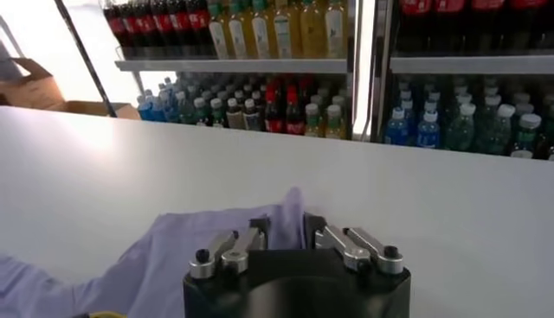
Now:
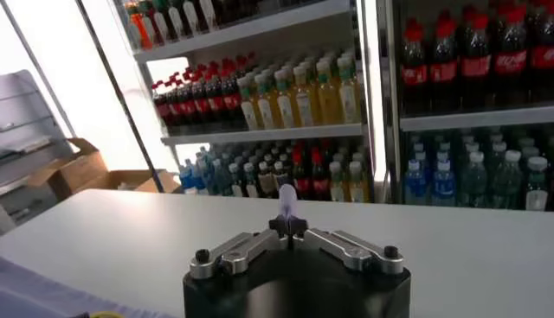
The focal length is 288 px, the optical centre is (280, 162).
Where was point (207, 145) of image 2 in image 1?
[173, 76]
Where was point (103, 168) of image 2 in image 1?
[59, 97]
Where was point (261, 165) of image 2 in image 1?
[231, 102]
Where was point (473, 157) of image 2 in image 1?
[463, 109]
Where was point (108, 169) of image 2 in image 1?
[65, 99]
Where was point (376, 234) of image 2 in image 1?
[349, 181]
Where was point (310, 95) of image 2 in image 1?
[291, 20]
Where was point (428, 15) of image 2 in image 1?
out of view
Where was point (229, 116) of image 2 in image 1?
[195, 38]
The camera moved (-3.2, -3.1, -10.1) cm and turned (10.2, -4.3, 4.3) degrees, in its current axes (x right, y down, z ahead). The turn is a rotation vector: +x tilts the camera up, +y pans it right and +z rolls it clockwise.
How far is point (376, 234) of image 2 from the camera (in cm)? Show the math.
In image 1: (349, 181)
Lens distortion: small
Without the rotation = (349, 181) rotated by (-10.2, 4.3, -4.3) degrees = (378, 228)
Disparity in y = 228 - 234 = -6 px, too small to triangulate
Depth: about 35.5 cm
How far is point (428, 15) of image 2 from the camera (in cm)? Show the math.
In image 1: out of view, so can't triangulate
Depth: about 94.6 cm
